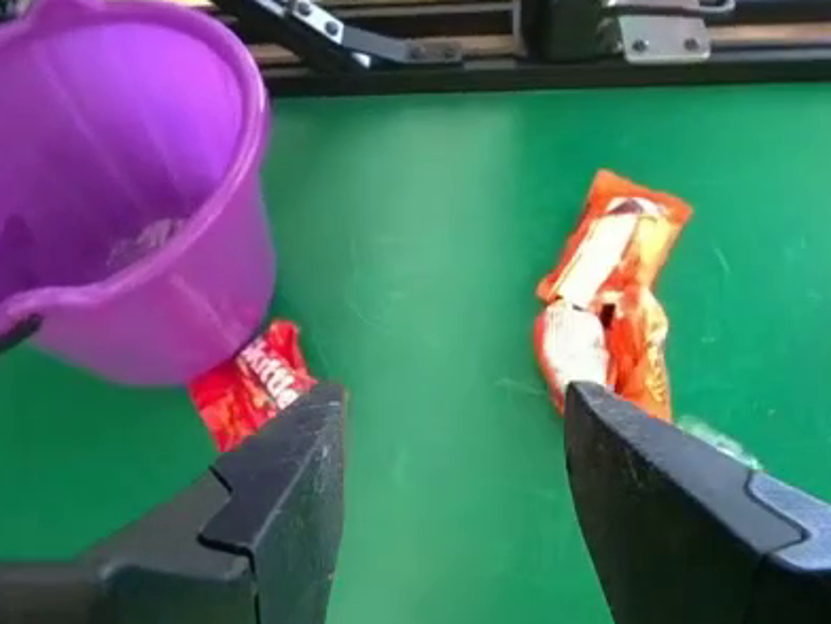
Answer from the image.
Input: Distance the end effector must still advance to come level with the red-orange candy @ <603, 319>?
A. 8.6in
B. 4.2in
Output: A. 8.6in
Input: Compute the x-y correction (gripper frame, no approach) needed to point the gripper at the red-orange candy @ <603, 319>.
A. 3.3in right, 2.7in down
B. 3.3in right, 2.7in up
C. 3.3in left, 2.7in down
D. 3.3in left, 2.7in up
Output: A. 3.3in right, 2.7in down
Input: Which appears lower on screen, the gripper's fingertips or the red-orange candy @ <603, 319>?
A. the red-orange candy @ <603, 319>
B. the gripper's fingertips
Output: B. the gripper's fingertips
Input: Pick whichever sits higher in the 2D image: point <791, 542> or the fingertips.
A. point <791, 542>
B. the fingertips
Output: B. the fingertips
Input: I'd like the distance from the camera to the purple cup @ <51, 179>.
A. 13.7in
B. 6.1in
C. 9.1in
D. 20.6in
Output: A. 13.7in
